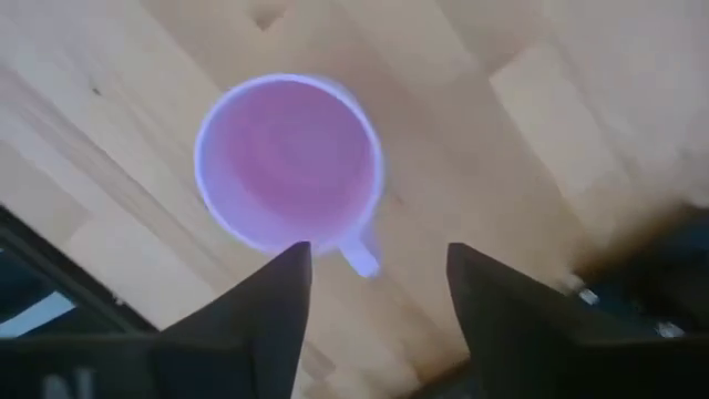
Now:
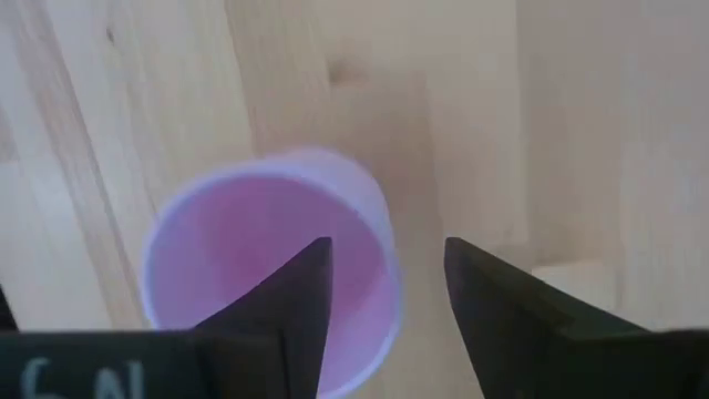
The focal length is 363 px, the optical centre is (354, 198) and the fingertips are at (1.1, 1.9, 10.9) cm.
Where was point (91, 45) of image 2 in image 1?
[85, 103]
